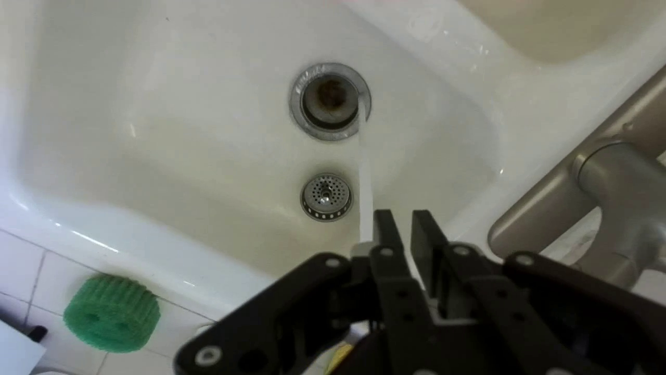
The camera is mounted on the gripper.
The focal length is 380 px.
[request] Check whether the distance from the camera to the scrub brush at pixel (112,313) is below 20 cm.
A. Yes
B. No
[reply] B
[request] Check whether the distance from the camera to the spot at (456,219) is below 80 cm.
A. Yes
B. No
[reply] A
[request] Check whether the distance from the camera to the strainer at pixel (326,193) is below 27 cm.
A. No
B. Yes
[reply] A
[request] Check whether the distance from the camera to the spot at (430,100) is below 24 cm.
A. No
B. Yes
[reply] A
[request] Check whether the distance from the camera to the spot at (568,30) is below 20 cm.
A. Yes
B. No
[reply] B
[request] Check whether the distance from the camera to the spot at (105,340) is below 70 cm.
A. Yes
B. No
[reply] A
